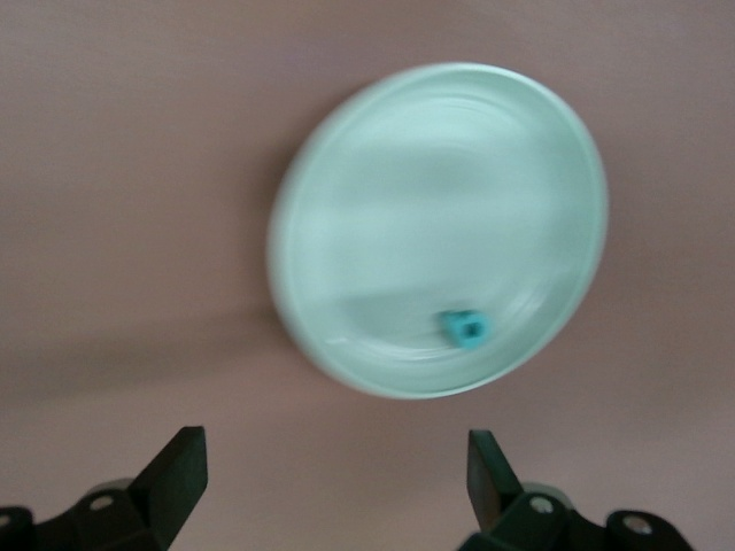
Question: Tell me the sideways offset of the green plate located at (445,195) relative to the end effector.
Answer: Around 56 mm right.

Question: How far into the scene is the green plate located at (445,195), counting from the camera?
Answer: Maybe 261 mm.

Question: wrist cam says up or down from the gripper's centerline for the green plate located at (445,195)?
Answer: Needs to go up.

